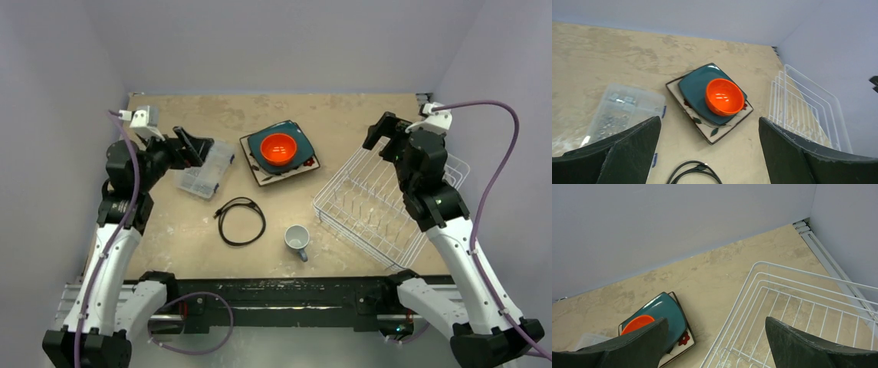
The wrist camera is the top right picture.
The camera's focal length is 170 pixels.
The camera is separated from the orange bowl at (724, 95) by 19 inches.
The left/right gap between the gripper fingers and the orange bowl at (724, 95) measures 1 inch to the right.
